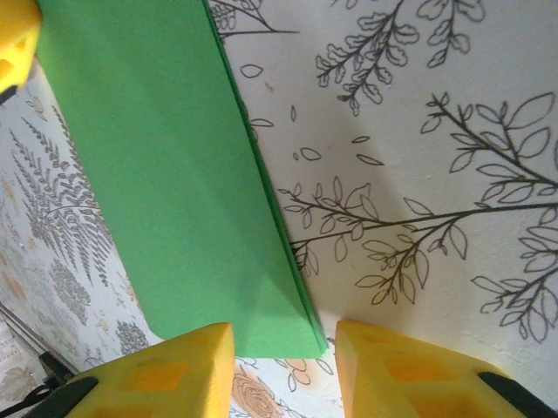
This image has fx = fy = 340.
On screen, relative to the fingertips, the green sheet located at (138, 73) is higher.
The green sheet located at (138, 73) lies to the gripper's left.
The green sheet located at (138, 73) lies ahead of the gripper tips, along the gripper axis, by 4.2 cm.
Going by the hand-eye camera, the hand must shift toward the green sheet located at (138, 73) up.
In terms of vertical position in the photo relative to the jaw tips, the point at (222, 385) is further down.
